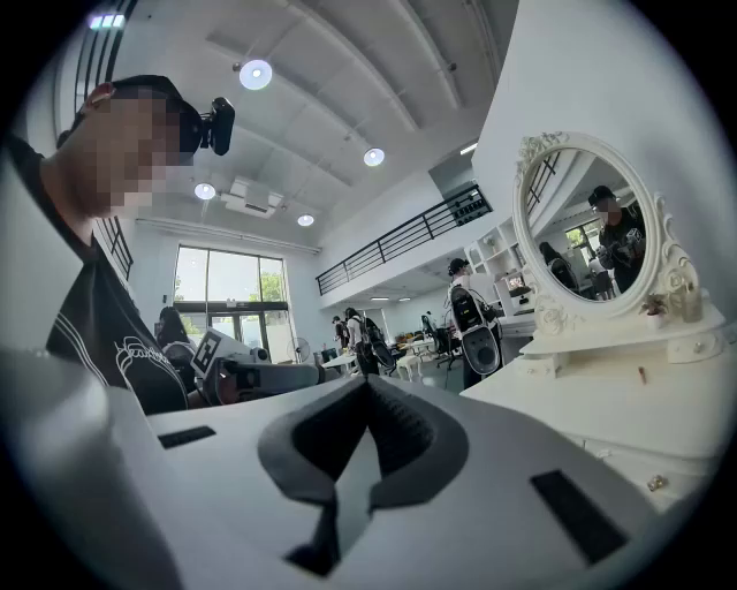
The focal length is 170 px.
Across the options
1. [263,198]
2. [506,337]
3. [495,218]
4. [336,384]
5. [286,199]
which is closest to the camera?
[336,384]

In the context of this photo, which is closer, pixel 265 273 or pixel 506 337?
pixel 506 337

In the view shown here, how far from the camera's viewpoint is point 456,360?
10.545 feet

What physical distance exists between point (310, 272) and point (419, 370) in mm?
4931

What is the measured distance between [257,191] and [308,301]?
12.019 ft

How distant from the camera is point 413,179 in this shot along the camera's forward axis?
166.64 inches

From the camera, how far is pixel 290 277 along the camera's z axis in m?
5.567

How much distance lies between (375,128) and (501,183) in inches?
130.29

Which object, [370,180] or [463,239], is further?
[370,180]

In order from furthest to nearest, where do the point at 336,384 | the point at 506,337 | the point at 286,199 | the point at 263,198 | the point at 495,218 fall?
the point at 286,199
the point at 263,198
the point at 495,218
the point at 506,337
the point at 336,384

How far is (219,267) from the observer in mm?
4100

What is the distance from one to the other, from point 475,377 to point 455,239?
3004 mm

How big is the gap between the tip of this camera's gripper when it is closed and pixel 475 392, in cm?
74.1

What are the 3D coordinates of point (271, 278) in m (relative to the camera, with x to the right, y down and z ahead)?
(-3.225, -0.422, 5.306)

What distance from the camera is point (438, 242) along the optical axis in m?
3.870

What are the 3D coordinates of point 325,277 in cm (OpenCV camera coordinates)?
(-156.7, -50.1, 614.1)

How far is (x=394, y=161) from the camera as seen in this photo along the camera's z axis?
14.280 feet

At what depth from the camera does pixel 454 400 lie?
2.60 inches

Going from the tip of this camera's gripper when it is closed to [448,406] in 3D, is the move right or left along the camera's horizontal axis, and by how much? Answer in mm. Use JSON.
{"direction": "right", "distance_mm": 41}

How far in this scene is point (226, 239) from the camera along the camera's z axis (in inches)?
166.61

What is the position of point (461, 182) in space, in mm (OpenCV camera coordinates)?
(2404, -2826, 3800)

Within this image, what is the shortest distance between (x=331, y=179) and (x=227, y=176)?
2863mm

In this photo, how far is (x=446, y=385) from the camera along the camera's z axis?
92.44 inches

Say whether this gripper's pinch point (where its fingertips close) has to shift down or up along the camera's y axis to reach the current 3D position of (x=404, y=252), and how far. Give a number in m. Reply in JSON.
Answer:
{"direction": "up", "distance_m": 1.040}

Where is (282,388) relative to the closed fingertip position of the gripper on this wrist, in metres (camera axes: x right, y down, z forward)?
(-0.089, 0.057, 0.062)

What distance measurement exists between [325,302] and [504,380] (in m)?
5.776

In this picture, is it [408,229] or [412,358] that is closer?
[412,358]
